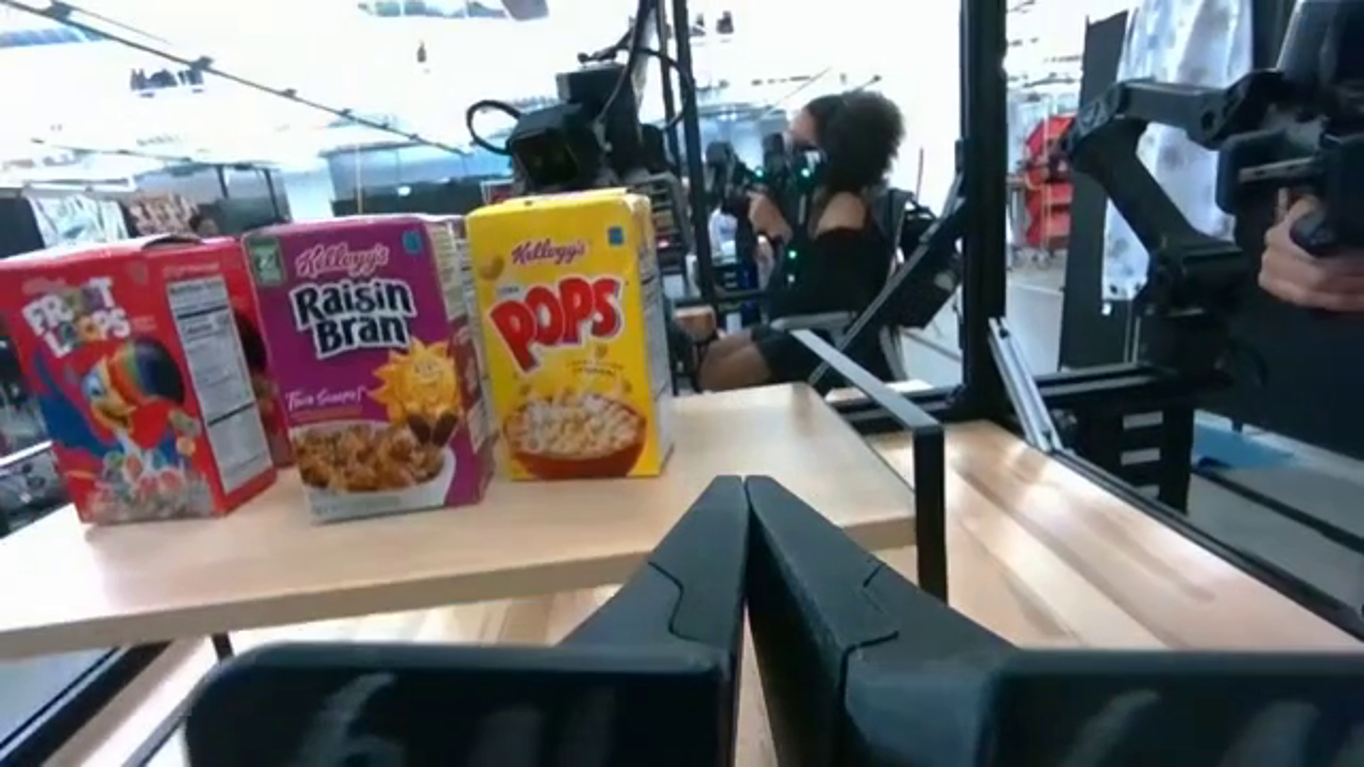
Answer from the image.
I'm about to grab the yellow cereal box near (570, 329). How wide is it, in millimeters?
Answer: Best guess: 78 mm.
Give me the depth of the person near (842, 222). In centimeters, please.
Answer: The depth is 190.4 cm.
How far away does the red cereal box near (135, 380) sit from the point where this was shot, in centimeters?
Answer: Estimated at 30.0 cm.
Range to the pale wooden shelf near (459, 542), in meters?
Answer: Maybe 0.267 m.
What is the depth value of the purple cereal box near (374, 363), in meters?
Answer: It's about 0.282 m away.
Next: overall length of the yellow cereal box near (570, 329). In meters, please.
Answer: close to 0.122 m
